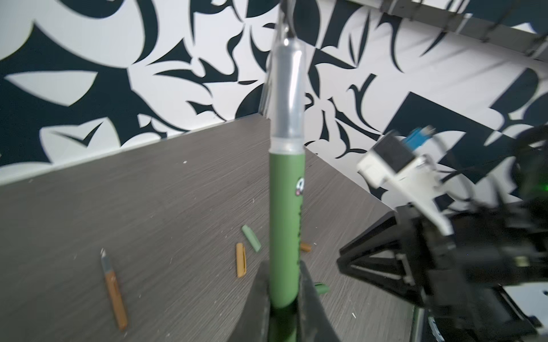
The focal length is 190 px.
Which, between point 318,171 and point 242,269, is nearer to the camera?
point 242,269

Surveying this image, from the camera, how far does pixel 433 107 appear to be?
1.688 feet

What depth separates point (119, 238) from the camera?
340mm

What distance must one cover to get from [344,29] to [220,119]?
50.0 centimetres

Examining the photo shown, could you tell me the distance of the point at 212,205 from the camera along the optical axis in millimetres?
442

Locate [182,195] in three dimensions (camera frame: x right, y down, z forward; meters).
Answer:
(-0.227, 0.069, 0.440)

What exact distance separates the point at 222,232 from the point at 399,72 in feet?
1.978

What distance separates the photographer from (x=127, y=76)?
448mm

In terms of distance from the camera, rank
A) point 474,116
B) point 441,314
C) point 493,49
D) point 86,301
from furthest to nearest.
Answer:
point 474,116 → point 493,49 → point 86,301 → point 441,314

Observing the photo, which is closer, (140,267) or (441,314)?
(441,314)

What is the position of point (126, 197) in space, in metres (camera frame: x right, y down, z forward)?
(-0.326, 0.067, 0.401)

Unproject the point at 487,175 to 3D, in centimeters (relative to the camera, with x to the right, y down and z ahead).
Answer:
(53.2, 3.2, 49.3)

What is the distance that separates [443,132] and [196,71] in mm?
712

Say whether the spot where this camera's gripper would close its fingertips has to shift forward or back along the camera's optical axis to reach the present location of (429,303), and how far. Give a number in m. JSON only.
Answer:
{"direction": "forward", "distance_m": 0.066}

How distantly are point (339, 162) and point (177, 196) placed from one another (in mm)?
557

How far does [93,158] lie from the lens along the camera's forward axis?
455 millimetres

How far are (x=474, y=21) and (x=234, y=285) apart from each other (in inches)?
27.08

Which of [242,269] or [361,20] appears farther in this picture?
[361,20]

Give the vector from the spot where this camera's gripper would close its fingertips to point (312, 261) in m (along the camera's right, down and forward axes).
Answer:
(0.067, 0.145, 0.313)

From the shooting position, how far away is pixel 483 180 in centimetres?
50.1

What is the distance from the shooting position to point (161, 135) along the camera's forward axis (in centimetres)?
57.8

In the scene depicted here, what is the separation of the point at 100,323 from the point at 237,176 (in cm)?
34.4

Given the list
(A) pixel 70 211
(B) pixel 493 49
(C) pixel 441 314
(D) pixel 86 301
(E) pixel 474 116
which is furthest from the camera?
(E) pixel 474 116

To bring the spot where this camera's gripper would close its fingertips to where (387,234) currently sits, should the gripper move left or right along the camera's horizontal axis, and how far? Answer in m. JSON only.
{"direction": "right", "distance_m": 0.104}

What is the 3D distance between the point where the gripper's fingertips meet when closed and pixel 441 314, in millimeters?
156

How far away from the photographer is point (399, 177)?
0.175 metres

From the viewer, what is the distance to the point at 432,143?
0.542 metres
